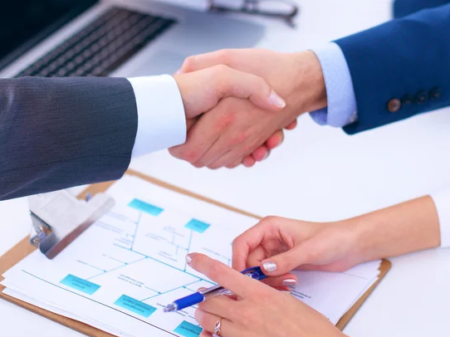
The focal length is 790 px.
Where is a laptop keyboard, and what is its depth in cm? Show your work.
Position in the image: (100, 45)
Edge pixels: (18, 76), (173, 20)
Apparent size = sqrt((173 - 18)**2 + (76 - 20)**2) = 165 px
Real size ~ 19.0 cm
Distance = focal length * real size / apparent size = 790 * 19.0 / 165 = 91.0 cm
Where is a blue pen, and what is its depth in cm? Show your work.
Position in the image: (210, 292)
Edge pixels: (163, 311), (261, 271)
Apparent size = sqrt((261 - 163)**2 + (311 - 271)**2) = 106 px
Real size ~ 8.3 cm
Distance = focal length * real size / apparent size = 790 * 8.3 / 106 = 61.9 cm
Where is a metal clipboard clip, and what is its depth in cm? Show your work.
Position in the image: (63, 218)
Edge pixels: (31, 234), (110, 197)
Apparent size = sqrt((110 - 31)**2 + (234 - 197)**2) = 87 px
Real size ~ 7.8 cm
Distance = focal length * real size / apparent size = 790 * 7.8 / 87 = 70.8 cm
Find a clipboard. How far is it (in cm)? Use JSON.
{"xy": [93, 332], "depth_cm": 63.0}
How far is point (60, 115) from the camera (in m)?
0.676
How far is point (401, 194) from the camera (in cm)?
73.7
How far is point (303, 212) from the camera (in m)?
0.725
